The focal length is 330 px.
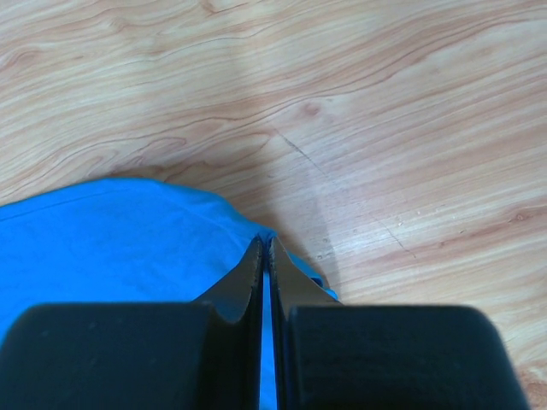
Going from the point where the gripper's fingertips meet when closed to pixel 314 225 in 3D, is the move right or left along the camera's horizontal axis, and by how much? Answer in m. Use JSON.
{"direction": "right", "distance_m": 0.031}

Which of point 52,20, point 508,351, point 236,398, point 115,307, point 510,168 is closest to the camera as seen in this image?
point 115,307

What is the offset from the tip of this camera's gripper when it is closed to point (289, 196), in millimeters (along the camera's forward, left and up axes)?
(67, -14, 25)

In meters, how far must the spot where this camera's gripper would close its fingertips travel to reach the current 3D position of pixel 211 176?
0.082

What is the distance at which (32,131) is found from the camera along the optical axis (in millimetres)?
204

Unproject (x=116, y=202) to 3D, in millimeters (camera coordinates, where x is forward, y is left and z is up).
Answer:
(214, 99, 0)

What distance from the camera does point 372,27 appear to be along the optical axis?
19.2 centimetres

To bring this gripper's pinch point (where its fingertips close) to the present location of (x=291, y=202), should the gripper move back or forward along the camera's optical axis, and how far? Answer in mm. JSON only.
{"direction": "forward", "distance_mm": 68}

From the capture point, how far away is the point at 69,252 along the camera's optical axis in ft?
0.728

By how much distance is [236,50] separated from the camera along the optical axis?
194 mm

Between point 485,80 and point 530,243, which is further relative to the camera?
point 530,243

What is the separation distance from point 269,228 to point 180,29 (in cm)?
13.2

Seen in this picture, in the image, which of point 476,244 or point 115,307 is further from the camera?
point 476,244

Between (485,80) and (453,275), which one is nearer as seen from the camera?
(485,80)

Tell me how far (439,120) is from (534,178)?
0.077 m

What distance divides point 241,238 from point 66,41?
0.158 meters

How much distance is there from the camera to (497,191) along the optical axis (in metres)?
0.217

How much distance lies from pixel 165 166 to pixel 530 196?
0.241 m

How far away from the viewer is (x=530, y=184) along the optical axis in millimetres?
216

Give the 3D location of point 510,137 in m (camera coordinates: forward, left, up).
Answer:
(0.208, -0.154, 0.042)

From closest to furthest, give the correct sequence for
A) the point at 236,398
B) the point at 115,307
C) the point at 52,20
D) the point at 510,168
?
the point at 115,307, the point at 236,398, the point at 52,20, the point at 510,168

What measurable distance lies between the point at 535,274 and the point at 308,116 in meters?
0.196

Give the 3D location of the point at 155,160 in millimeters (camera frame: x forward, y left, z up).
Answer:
(209, 72, 27)

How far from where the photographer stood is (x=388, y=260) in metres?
0.228

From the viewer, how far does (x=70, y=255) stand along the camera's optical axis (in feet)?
0.730

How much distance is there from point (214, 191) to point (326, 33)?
117 mm

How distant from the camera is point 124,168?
0.210 meters
